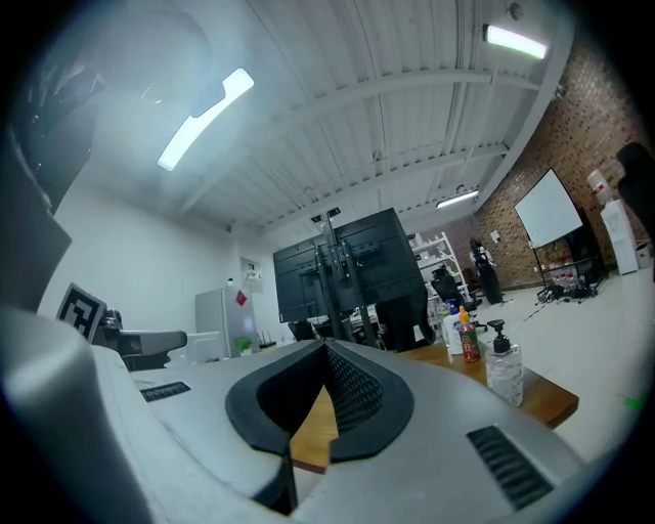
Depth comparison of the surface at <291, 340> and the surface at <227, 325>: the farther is the surface at <291, 340>.
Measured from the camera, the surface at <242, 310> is 176 cm away.
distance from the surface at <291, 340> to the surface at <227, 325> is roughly 172 cm
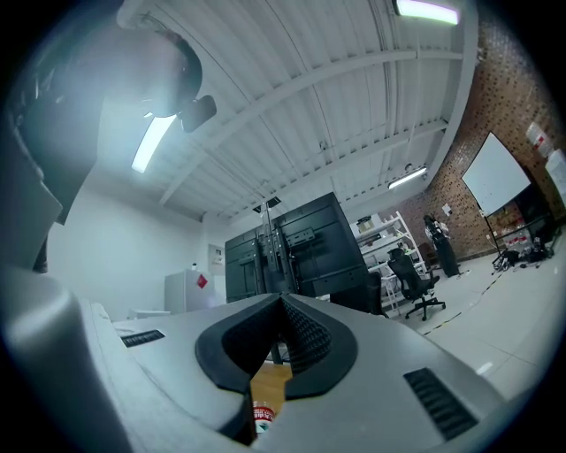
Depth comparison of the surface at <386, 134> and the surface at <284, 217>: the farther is the surface at <386, 134>.
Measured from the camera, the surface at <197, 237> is 255 cm away.
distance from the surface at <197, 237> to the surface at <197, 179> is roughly 122 cm
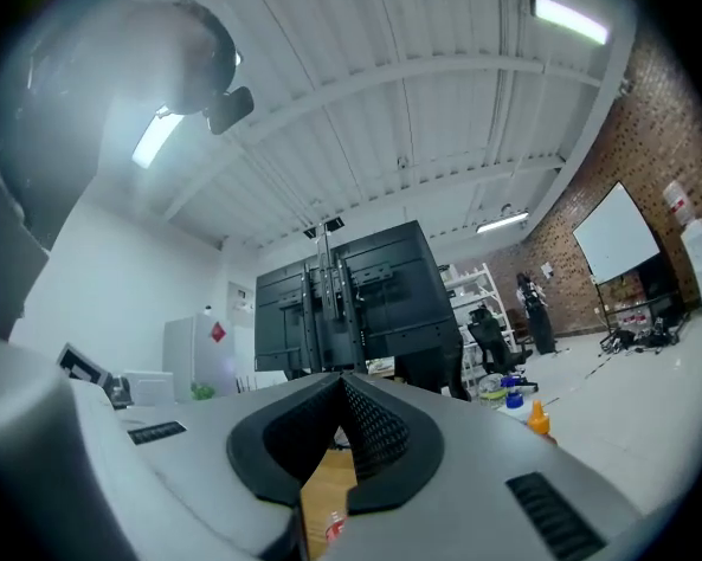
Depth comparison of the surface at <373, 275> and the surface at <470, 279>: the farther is the surface at <470, 279>.
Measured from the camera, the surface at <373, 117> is 147 cm away.
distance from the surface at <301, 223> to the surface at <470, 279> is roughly 344 cm
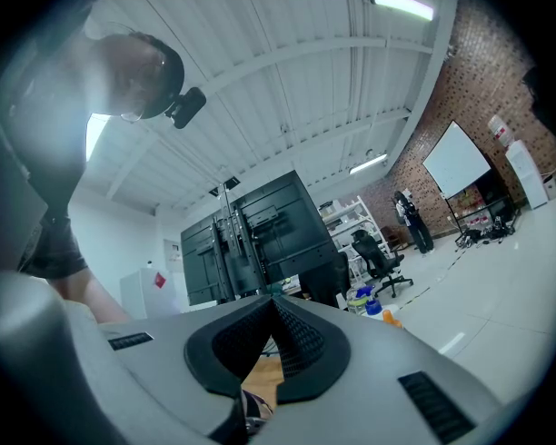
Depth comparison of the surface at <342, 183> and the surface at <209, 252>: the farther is the surface at <342, 183>.
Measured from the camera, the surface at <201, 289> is 95 cm away.
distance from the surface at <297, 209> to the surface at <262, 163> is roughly 202 cm
